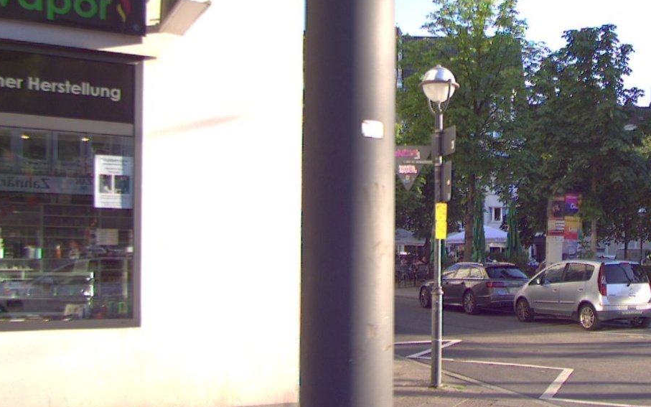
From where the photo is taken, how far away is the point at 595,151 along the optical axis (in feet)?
64.0

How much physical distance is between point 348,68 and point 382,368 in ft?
24.2

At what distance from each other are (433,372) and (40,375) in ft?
14.0

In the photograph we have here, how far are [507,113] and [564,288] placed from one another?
10.4 meters

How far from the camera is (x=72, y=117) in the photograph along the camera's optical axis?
617cm

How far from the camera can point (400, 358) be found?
10.6 metres

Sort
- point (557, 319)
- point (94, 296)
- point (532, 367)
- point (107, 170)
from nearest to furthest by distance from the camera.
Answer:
point (107, 170), point (94, 296), point (532, 367), point (557, 319)

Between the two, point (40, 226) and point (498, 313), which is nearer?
point (40, 226)

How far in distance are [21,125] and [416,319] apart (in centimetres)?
1282

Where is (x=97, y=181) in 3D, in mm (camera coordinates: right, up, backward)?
(-1855, 158, -6226)

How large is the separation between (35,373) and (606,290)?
1191 cm

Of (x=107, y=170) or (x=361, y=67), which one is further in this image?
(x=107, y=170)

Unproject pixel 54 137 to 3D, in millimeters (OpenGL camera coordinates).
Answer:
(-2413, 558, -6906)

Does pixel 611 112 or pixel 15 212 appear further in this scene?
pixel 611 112

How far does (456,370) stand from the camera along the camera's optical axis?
9.46m

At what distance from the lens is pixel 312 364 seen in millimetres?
9832

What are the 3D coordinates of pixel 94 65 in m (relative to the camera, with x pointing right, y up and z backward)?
(-1.84, 1.07, -6.20)

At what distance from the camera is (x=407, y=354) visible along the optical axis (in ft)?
36.1

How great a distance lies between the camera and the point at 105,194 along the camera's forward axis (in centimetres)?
626

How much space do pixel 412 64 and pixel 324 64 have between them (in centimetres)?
32

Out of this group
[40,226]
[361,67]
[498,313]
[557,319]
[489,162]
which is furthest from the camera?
[489,162]

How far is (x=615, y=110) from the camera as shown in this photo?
18.0 metres

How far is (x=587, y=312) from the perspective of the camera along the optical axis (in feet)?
48.8
